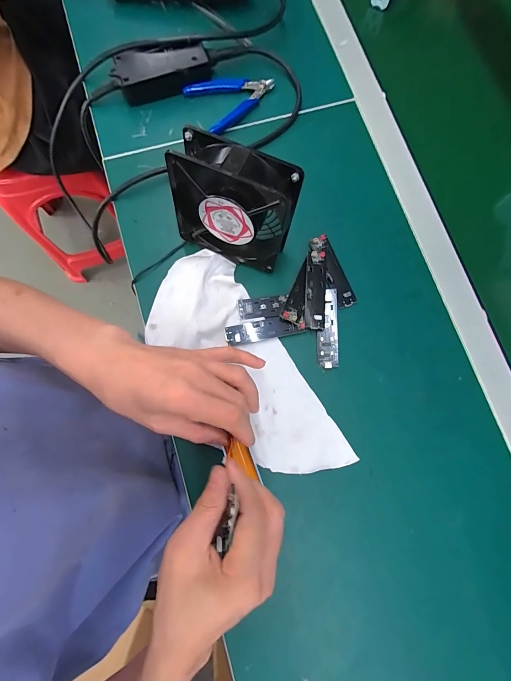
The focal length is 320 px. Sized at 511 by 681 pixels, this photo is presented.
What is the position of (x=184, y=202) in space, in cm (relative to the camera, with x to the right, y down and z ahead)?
(-7.2, -14.2, 32.6)

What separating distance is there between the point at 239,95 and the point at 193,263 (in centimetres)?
24.5

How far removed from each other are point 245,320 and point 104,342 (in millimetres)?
152

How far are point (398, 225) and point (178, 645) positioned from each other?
0.448 metres

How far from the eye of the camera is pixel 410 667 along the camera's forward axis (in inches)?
12.10

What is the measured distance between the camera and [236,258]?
38.3cm

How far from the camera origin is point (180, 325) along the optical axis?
0.360m

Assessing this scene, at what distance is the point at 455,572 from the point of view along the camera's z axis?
31.9 cm

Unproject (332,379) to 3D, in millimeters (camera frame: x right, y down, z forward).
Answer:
(88, 45, 364)

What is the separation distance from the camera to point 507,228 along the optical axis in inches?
18.74

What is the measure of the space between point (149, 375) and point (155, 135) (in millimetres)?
349

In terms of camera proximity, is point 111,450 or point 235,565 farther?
point 111,450

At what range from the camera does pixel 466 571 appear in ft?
1.049

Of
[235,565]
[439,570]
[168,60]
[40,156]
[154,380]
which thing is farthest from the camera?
[40,156]

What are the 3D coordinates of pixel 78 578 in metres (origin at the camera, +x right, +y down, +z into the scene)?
(-0.170, 0.228, 0.306)

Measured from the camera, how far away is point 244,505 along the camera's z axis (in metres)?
0.228

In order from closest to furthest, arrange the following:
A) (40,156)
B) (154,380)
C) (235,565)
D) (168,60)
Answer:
(235,565)
(154,380)
(168,60)
(40,156)

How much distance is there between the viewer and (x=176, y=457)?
1.632ft

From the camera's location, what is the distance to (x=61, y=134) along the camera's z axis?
62.3 centimetres

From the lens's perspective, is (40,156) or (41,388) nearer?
(41,388)

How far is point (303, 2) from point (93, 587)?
0.826 meters

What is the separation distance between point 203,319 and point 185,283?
5.1 cm

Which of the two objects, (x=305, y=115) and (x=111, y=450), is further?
(x=305, y=115)
